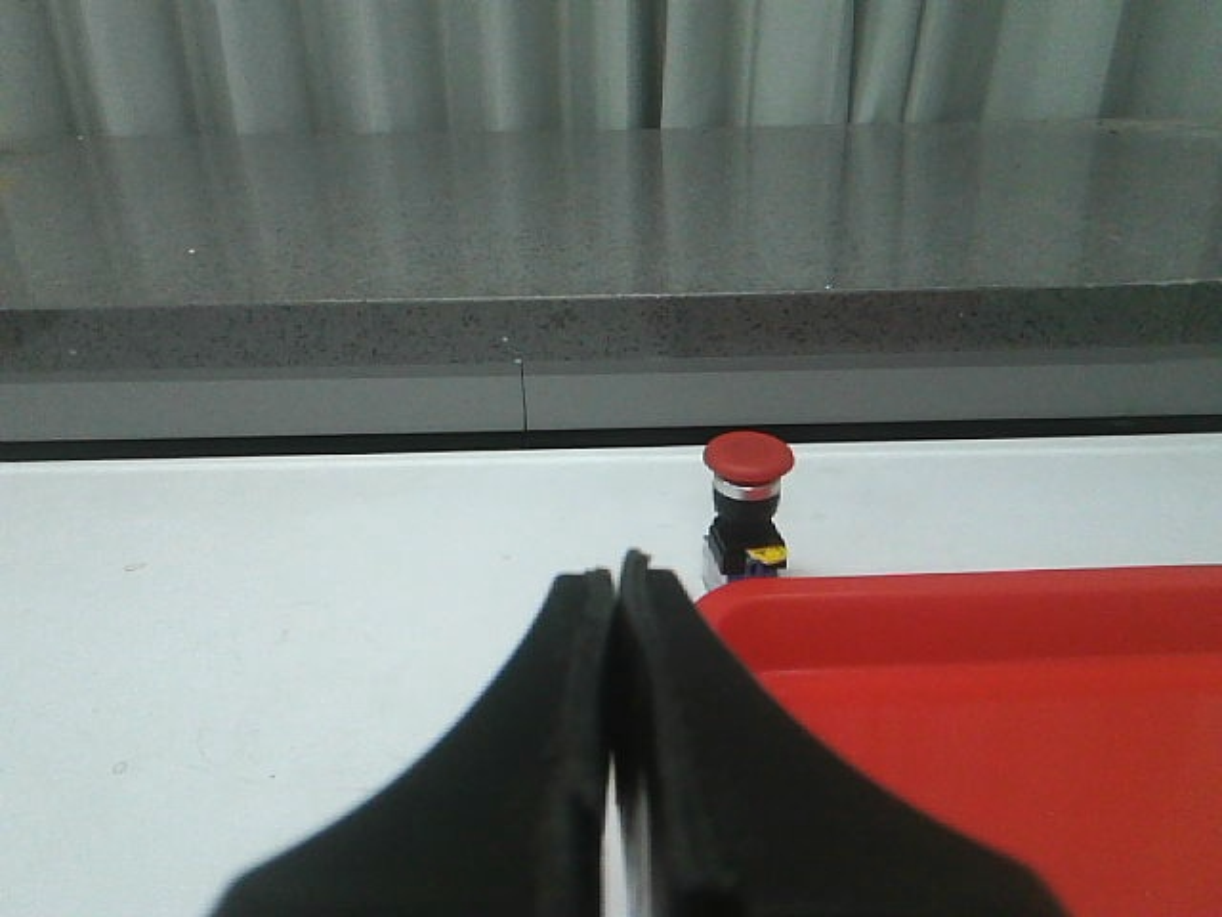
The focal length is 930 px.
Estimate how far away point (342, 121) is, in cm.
106.3
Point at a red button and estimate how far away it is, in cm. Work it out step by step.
Position in the image: (745, 457)
Endpoints: (705, 458), (793, 458)
Size in the image = 793 - 705 = 88 px
Physical size ≈ 3.6 cm
Distance from the camera = focal length * physical size / size in the image = 930 * 3.6 / 88 = 38.0 cm
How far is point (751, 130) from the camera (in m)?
1.007
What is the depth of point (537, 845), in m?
0.064
